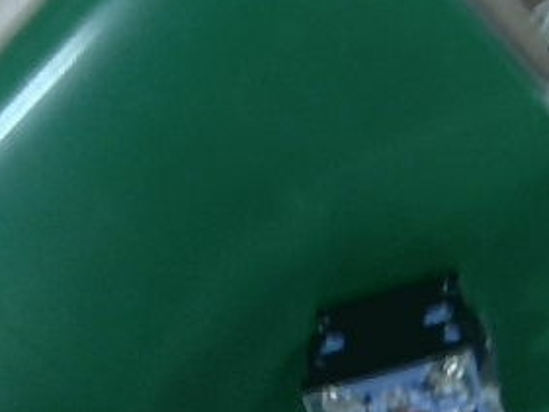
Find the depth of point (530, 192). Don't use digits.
One hundred seventy-seven millimetres.

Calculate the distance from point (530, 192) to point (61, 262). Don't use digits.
Ninety-eight millimetres.

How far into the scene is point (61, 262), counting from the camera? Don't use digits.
One hundred ninety-six millimetres.

